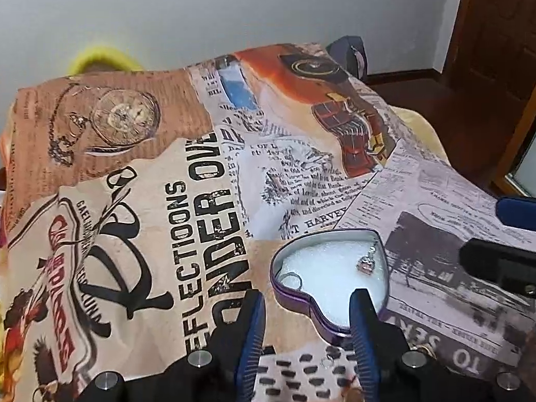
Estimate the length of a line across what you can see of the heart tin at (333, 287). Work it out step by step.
True size: about 9.3 cm
Edge pixels: (275, 297), (388, 279)
Size in pixels = sqrt((388 - 275)^2 + (297 - 279)^2) = 114 px
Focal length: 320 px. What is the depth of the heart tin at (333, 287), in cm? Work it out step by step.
Depth = focal length * true size / size in pixels = 320 * 9.3 / 114 = 26.1 cm
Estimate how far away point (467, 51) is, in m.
1.65
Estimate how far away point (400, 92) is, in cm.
181.8
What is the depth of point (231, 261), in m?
0.27
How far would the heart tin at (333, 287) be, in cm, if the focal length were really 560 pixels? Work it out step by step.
Depth = focal length * true size / size in pixels = 560 * 9.3 / 114 = 45.7 cm
